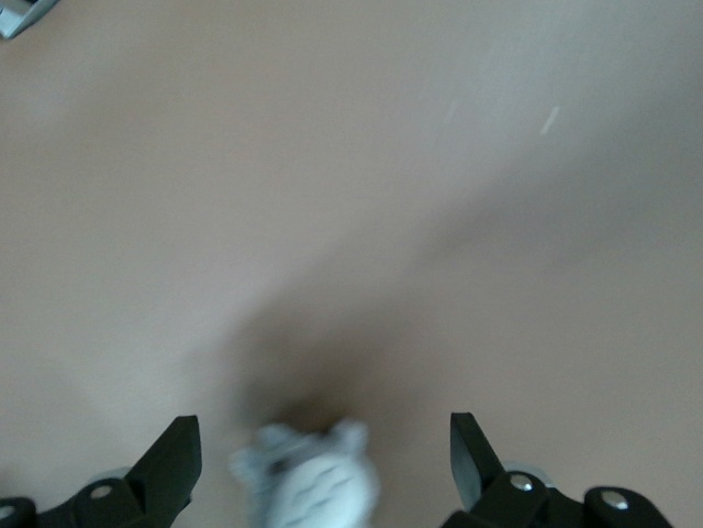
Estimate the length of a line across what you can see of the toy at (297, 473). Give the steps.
True size ≈ 12.0 cm
Opposite edges: (232, 473), (375, 473)
Size in the image = 375 - 232 = 143 px
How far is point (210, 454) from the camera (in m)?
0.36
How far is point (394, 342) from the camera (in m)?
0.33
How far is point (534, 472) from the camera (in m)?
0.32
